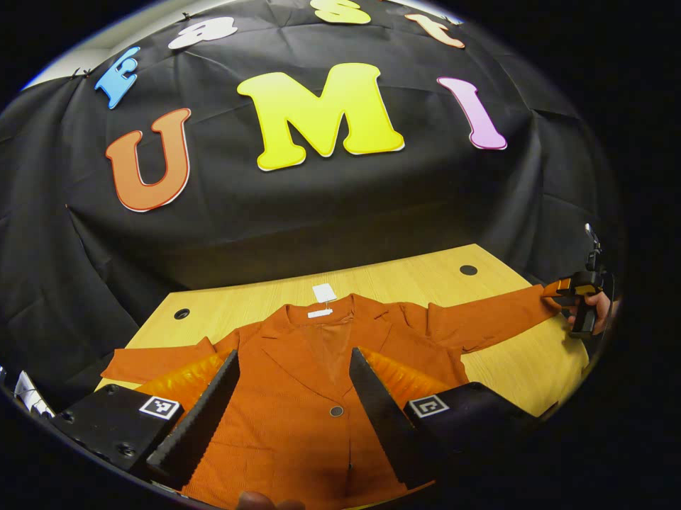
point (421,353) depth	13.8in
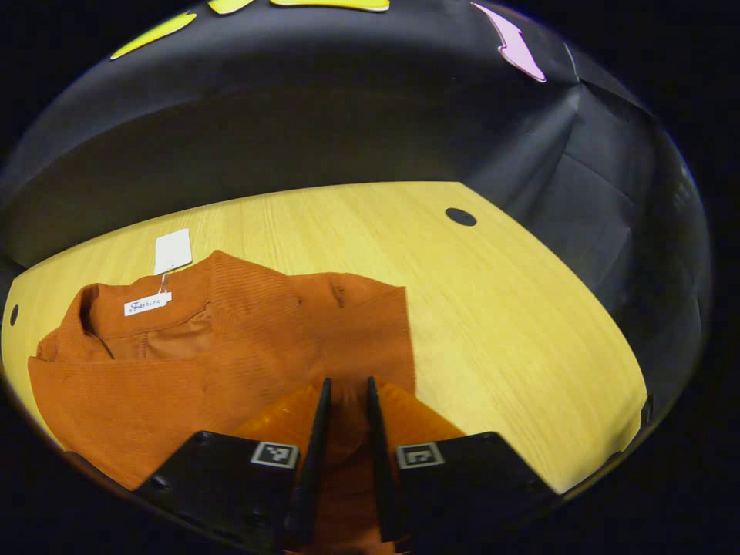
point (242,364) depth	5.6in
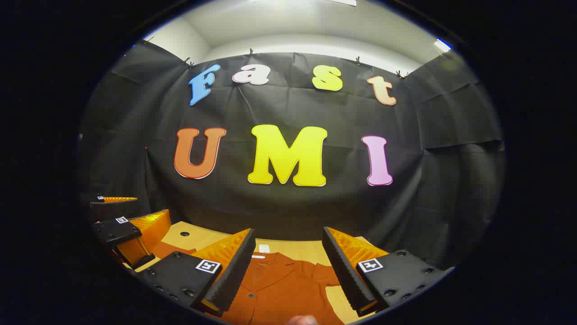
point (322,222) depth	26.6in
